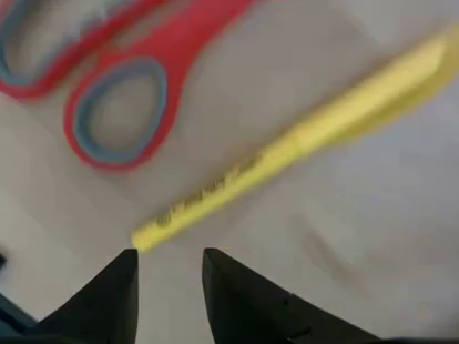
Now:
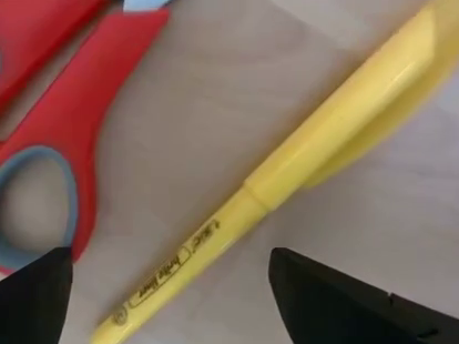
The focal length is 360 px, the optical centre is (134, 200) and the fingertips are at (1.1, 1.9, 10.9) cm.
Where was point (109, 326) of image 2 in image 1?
[151, 227]
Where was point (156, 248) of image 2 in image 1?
[207, 171]
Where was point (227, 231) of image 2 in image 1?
[267, 164]
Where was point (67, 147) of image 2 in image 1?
[168, 71]
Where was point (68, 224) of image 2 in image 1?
[142, 135]
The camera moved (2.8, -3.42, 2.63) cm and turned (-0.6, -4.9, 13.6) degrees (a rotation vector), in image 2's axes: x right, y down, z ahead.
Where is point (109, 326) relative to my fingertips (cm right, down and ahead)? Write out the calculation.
Same point in image 1: (151, 227)
Lens distortion: small
Corrected for the turn = (151, 227) rotated by (0.6, 4.9, -13.6) degrees = (187, 215)
Disparity in y = 215 − 326 = -111 px
Pixels from centre = 215 − 200 = 15 px
Depth = (focal length × move down − pixels from centre × move ahead) / disparity = (360 × (-3.42) − 15 × 2.63) / (-111) = (-1231.2 − 39.45) / (-111) = -1270.65 / (-111) = 11.4 cm
Right of the camera = (x − centre x) × depth / focal length = (109 − 134) × 11.4 / 360 = -0.8 cm
Down from the camera = (y − centre y) × depth / focal length = (326 − 200) × 11.4 / 360 = 4.0 cm
Offset = (right, down, depth) − fingertips = (-0.8, 4.0, 11.4) − (1.1, 1.9, 10.9) = (-1.9, 2.1, 0.5) cm
Between the fingers? no
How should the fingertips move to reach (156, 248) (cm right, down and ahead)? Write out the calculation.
Same point in image 1: (207, 171)
Lens distortion: small
Corrected for the turn = (207, 171) rotated by (0.6, 4.9, -13.6) degrees = (230, 146)
Disparity in y = 146 − 248 = -102 px
Pixels from centre = 146 − 200 = -54 px
Depth = (focal length × move down − pixels from centre × move ahead) / disparity = (360 × (-3.42) − (-54) × 2.63) / (-102) = (-1231.2 − (-142.02)) / (-102) = -1089.18 / (-102) = 10.7 cm
Right of the camera = (x − centre x) × depth / focal length = (156 − 134) × 10.7 / 360 = 0.7 cm
Down from the camera = (y − centre y) × depth / focal length = (248 − 200) × 10.7 / 360 = 1.4 cm
Offset = (right, down, depth) − fingertips = (0.7, 1.4, 10.7) − (1.1, 1.9, 10.9) = (-0.4, -0.5, -0.2) cm
Between the fingers? yes
